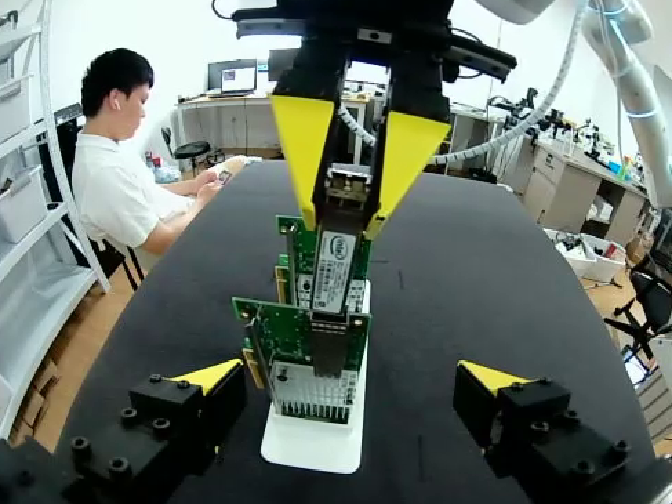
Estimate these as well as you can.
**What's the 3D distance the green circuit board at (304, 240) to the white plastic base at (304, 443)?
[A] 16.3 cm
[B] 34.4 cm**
[A] 16.3 cm

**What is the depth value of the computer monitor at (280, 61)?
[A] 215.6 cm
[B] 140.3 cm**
[A] 215.6 cm

